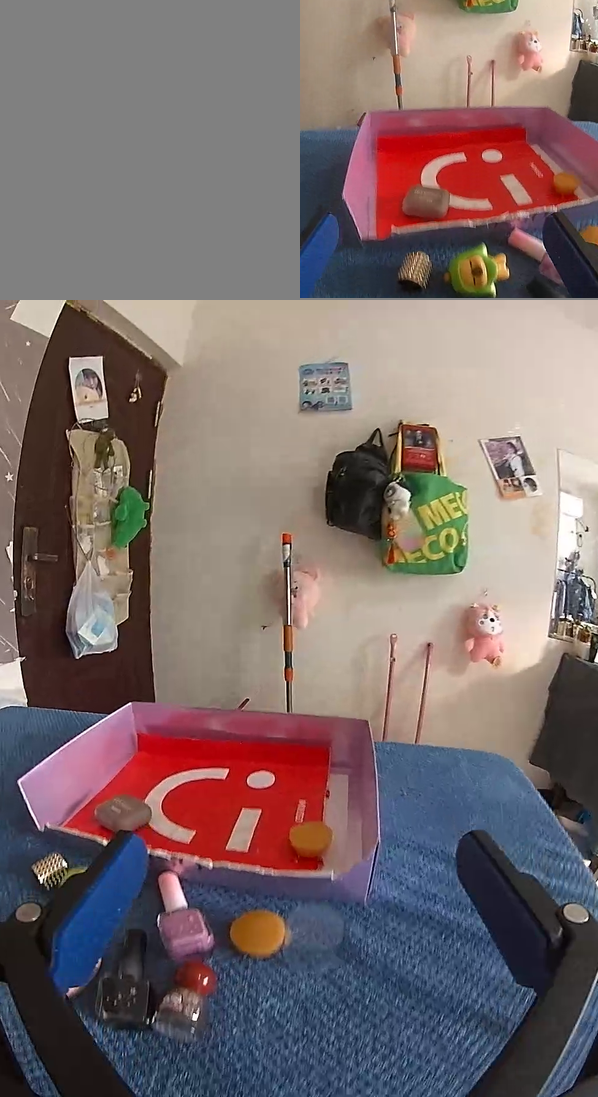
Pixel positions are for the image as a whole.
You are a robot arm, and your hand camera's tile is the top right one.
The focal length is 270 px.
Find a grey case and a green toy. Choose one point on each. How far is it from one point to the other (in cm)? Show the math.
Grey case: at (426, 202), depth ~ 28.7 cm
Green toy: at (474, 274), depth ~ 19.1 cm
Gap in the image plane ~ 5.6 cm
Depth gap = 28.7 - 19.1 = 9.6 cm
Straight-line distance = sqrt(gap in the image plane**2 + depth gap**2) = sqrt(5.6**2 + 9.6**2) = 11.1 cm
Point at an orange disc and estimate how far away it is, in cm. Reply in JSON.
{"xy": [566, 183], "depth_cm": 32.4}
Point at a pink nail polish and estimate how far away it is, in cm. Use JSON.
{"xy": [527, 244], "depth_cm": 23.9}
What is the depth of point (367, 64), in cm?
142.2
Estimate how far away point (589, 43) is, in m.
1.503
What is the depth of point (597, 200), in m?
0.262
